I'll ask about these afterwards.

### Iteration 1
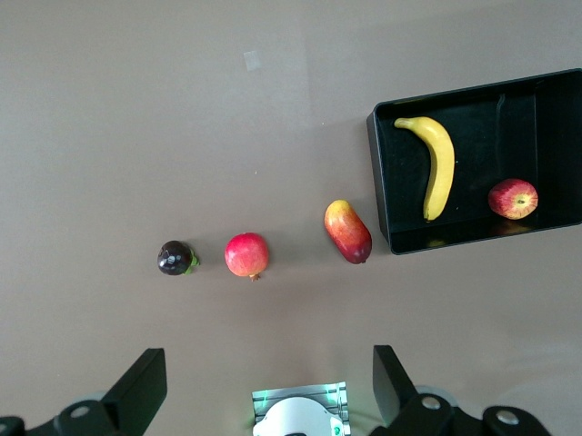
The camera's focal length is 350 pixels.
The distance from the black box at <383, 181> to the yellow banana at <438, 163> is 12.6 cm.

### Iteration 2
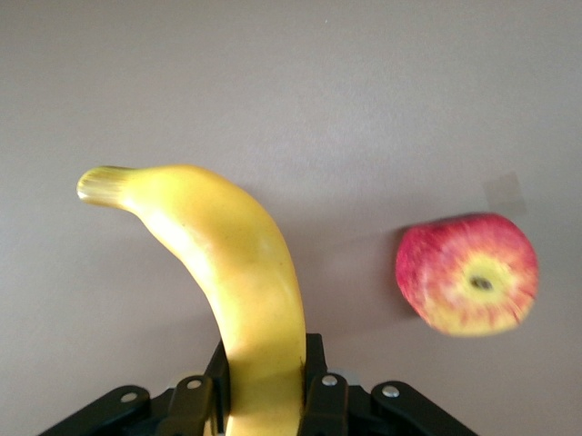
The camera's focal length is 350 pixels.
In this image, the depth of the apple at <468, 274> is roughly 17.9 cm.
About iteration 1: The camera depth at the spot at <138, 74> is 60.2 cm.
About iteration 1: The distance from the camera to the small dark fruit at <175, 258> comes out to 61.6 cm.
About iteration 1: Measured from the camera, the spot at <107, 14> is 58.2 cm away.
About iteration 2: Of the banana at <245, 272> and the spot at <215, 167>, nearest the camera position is the banana at <245, 272>.
